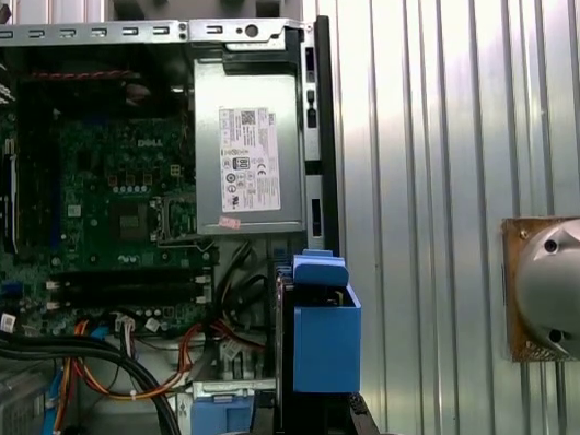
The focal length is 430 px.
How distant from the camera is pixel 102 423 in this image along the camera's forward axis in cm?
44.4

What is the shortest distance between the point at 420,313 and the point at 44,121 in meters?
0.438

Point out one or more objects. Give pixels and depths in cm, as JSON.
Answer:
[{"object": "green motherboard", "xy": [99, 201], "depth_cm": 45.1}]

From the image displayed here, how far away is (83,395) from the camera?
0.444 meters

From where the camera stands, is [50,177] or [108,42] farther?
[50,177]

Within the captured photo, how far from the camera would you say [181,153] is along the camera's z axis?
1.503ft

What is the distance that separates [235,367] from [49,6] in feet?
1.457

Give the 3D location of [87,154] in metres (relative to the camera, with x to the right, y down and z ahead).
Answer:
(-0.213, -0.066, 0.454)

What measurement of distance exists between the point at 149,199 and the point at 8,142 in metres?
0.152

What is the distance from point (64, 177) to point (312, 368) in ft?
1.373

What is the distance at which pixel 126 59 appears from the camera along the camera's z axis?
32.6cm

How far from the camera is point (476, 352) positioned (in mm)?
469

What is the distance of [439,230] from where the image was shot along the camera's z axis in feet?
1.575

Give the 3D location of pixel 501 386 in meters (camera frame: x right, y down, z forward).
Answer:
(0.233, 0.186, 0.467)

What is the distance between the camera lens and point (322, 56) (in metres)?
0.314

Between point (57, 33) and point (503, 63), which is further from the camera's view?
point (503, 63)

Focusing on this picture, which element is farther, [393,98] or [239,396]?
[393,98]

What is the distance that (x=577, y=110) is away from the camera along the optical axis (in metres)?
0.501
